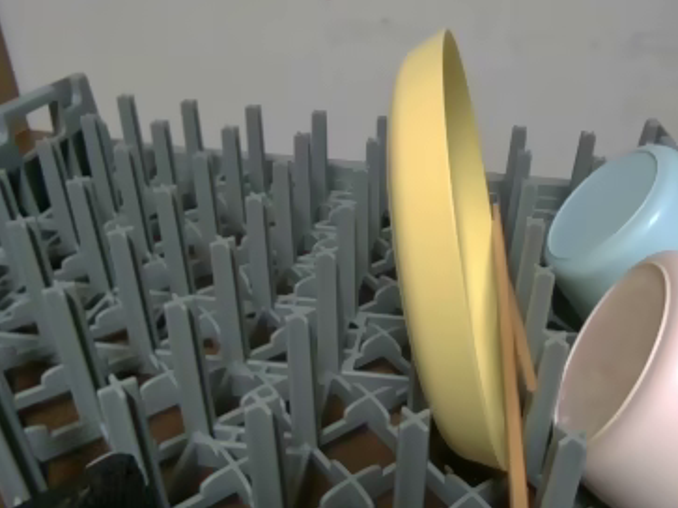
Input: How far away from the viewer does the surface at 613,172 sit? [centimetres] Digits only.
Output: 35.0
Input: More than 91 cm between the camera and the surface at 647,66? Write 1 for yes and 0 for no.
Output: 0
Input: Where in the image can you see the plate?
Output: 441,256
